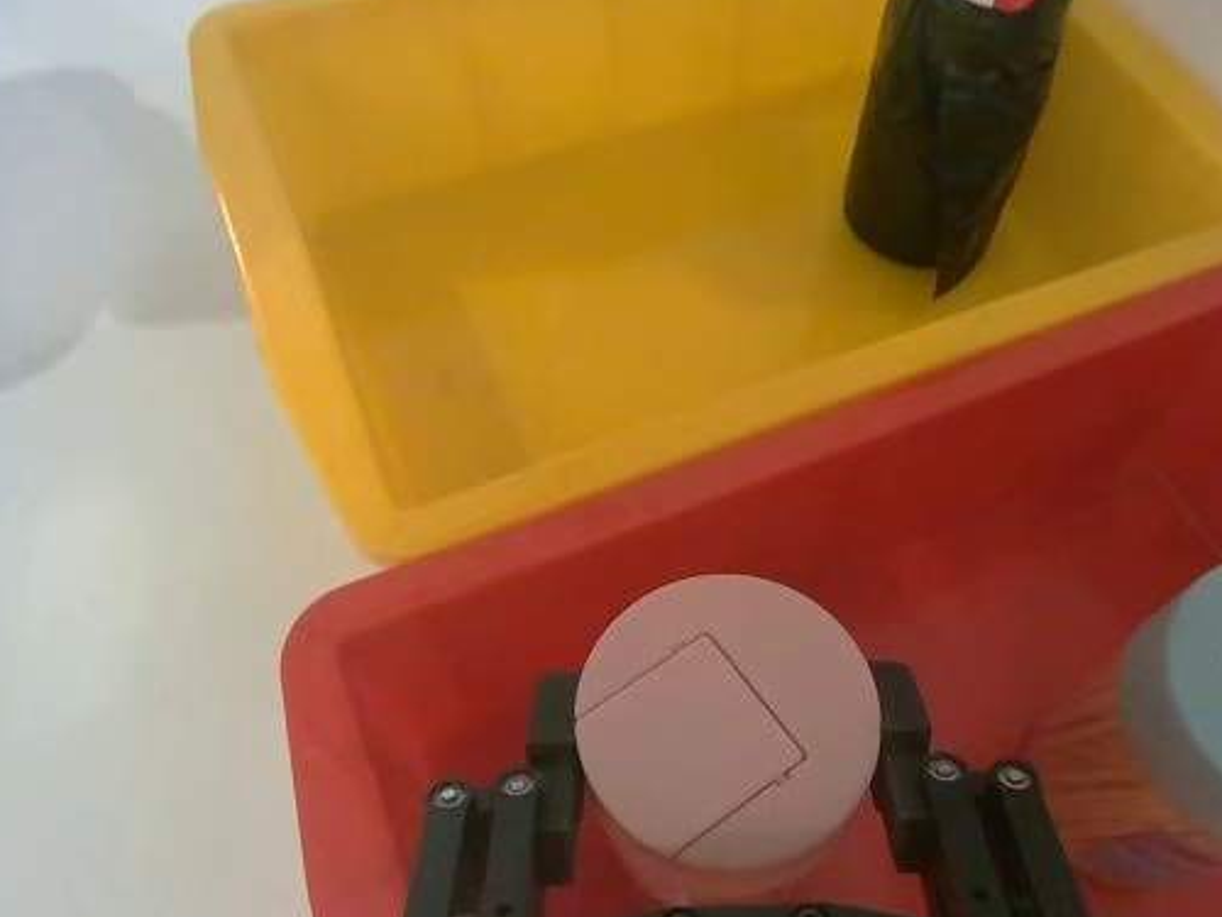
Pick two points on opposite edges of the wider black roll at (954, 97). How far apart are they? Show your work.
Actual size ≈ 4.5 cm
Edge pixels: (872, 72), (1036, 122)
Size in the image = √((1036 − 872)² + (122 − 72)²) = 171 px
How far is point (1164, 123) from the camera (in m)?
0.249
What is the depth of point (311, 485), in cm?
26.7
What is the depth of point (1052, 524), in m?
0.260
